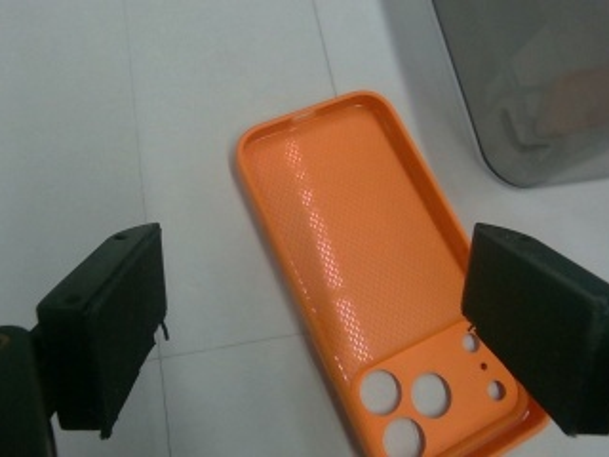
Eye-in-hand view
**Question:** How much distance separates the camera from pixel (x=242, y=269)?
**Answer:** 169 mm

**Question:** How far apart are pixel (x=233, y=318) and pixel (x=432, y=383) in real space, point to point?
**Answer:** 85 mm

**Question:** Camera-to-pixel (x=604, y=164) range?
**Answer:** 176 mm

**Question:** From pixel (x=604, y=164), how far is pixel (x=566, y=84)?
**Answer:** 47 mm

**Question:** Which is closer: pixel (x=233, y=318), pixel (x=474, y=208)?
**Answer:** Pixel (x=233, y=318)

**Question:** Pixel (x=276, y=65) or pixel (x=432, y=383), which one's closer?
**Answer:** Pixel (x=432, y=383)

